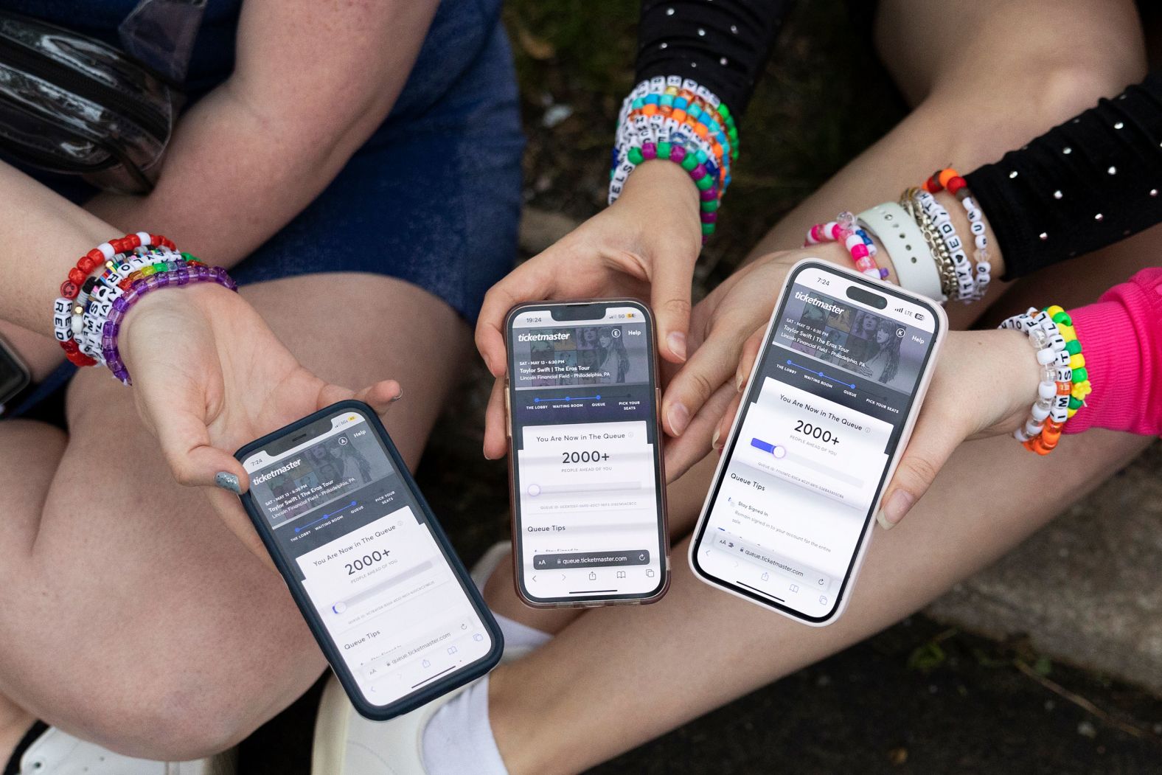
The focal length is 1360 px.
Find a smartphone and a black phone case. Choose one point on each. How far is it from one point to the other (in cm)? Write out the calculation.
Smartphone: pixel (815, 440), depth ≈ 60.2 cm
Black phone case: pixel (310, 607), depth ≈ 59.9 cm
Difference across the image ≈ 23.4 cm
Depth difference = 60.2 − 59.9 = 0.3 cm
Distance = √(difference across the image² + depth difference²) = √(23.4² + 0.3²) = 23.4 cm
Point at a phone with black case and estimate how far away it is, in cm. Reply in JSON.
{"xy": [367, 561], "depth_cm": 60.8}
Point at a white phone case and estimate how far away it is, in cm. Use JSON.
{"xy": [893, 459], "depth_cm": 59.7}
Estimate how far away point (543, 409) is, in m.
0.63
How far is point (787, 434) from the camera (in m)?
0.60
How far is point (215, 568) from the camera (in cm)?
65.8
